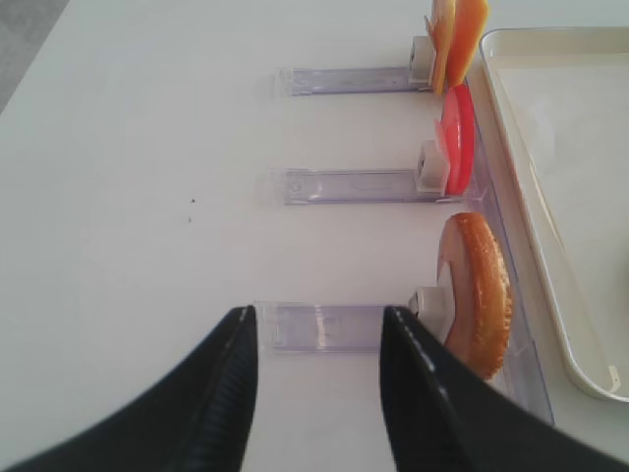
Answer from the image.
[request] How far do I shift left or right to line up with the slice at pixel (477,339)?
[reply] Right: 8 centimeters
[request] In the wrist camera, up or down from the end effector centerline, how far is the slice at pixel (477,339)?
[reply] Down: 8 centimeters
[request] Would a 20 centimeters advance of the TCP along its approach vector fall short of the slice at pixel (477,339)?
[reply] No
